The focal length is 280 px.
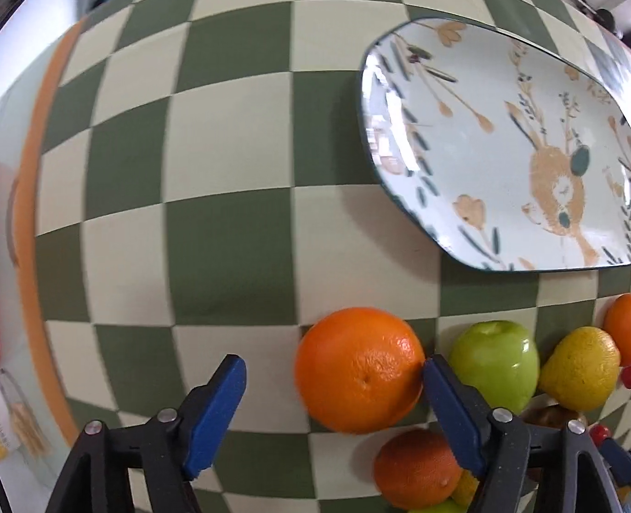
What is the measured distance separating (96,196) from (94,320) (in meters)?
0.116

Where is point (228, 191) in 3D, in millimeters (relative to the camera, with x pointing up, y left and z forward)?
(48, 64, 197)

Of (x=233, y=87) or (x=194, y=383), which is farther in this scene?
(x=194, y=383)

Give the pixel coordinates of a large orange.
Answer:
(360, 369)

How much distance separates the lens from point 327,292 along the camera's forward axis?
20.3cm

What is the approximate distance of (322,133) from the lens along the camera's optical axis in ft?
0.630

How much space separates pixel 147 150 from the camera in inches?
7.61

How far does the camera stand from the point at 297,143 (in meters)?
0.193

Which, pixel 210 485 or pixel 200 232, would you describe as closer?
pixel 200 232

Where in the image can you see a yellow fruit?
(581,369)

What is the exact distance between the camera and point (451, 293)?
7.91 inches

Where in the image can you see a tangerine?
[629, 321]

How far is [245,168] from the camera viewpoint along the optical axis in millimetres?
195

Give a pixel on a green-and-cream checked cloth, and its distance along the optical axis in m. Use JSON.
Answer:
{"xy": [220, 227], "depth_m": 0.199}

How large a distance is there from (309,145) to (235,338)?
155 mm

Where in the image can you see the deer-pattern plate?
(445, 84)

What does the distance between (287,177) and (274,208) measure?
0.079ft

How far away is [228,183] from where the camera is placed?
0.644 feet

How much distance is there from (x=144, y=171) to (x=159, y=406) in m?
0.213

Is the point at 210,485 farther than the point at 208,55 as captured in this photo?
Yes

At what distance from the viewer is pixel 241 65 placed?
0.612 ft

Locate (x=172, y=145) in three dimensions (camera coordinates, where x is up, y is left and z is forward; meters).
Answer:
(0.091, 0.115, 0.193)

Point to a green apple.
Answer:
[496, 365]
